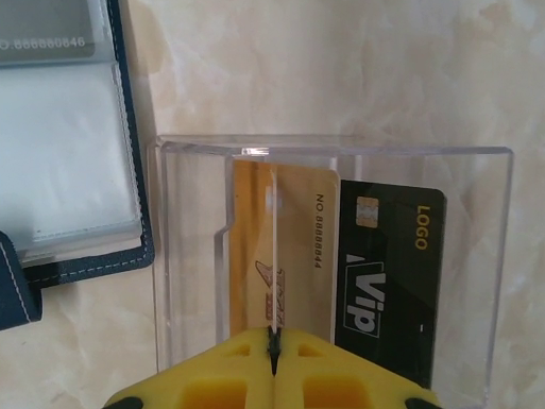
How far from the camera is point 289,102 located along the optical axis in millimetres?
178

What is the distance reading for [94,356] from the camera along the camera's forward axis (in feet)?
0.541

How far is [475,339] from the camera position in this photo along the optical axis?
250 mm

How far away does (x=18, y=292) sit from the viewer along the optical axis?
13.2 centimetres

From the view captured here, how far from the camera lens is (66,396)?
164 millimetres

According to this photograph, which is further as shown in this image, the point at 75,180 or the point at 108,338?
the point at 108,338

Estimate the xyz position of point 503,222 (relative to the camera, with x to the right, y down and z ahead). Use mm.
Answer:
(133, 10, 239)

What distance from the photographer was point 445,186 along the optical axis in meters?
0.220

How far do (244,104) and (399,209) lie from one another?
0.244 feet

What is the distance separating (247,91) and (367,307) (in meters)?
0.097

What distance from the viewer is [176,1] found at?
0.503 feet

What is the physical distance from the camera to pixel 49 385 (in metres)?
0.160

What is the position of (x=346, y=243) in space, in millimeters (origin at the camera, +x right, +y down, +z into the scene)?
(28, 15, 159)

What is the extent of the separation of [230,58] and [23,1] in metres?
0.071

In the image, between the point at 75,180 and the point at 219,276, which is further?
the point at 219,276

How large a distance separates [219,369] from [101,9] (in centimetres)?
11.9

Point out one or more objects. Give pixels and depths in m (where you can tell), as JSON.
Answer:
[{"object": "black card", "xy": [390, 254], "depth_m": 0.149}, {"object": "clear box", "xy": [486, 275]}, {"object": "gold card", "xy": [300, 243], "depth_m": 0.143}]

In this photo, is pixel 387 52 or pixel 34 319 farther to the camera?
pixel 387 52
